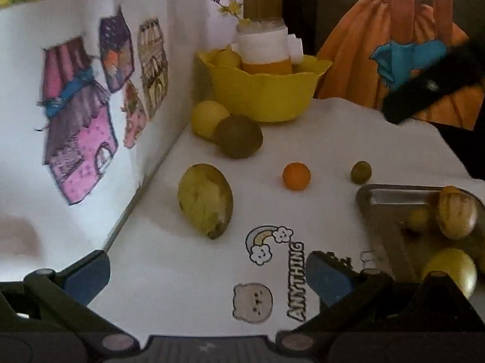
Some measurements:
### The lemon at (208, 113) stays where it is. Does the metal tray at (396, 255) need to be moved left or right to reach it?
left

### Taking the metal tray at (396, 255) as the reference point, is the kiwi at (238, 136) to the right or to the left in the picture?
left

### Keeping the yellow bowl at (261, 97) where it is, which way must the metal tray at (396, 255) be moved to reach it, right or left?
left

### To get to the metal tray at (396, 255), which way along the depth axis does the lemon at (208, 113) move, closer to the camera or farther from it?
closer

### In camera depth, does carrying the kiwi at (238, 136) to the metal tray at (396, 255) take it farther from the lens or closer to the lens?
closer

